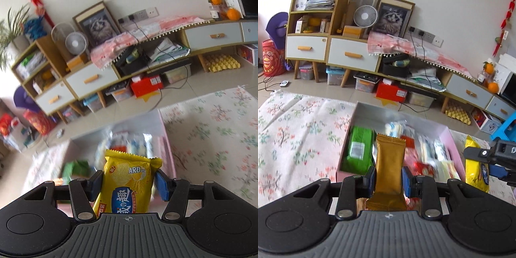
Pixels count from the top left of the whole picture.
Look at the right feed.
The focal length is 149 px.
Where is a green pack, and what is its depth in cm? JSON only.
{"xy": [359, 151], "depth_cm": 22.8}
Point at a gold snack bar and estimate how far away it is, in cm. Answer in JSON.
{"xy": [389, 163], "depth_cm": 14.9}
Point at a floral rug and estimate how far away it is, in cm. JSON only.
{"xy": [290, 130], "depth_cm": 26.7}
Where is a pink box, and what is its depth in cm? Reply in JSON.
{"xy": [453, 143], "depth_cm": 33.6}
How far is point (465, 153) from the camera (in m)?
0.170
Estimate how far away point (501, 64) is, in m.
0.940
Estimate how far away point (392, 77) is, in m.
0.978
